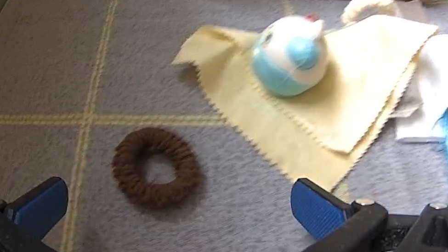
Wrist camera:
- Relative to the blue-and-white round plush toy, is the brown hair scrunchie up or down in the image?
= down
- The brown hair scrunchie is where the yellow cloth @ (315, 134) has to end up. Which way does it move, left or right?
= left
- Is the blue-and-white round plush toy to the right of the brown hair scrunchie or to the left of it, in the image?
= right
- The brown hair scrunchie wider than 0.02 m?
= yes
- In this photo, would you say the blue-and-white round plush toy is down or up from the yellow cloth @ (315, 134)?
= up
